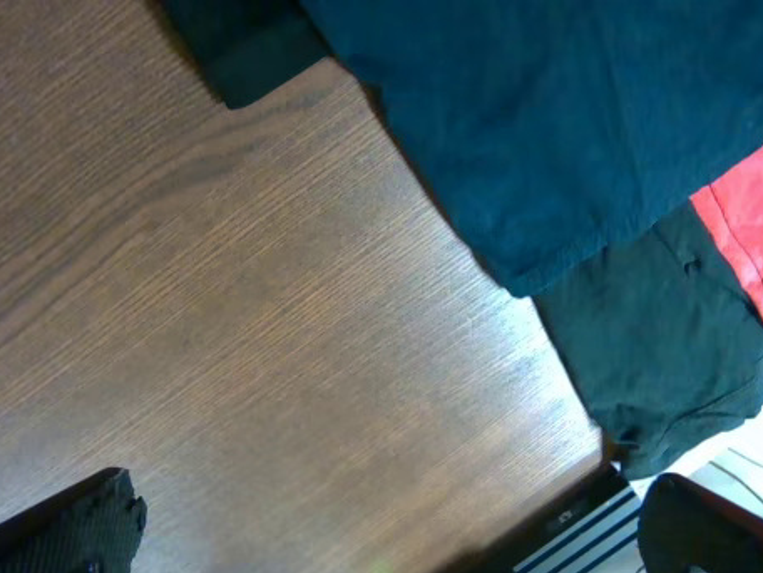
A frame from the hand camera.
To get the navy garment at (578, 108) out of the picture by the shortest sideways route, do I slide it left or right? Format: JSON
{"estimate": "right"}
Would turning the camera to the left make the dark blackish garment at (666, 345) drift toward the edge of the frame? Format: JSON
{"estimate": "yes"}
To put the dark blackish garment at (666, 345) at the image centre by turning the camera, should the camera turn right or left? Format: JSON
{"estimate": "right"}
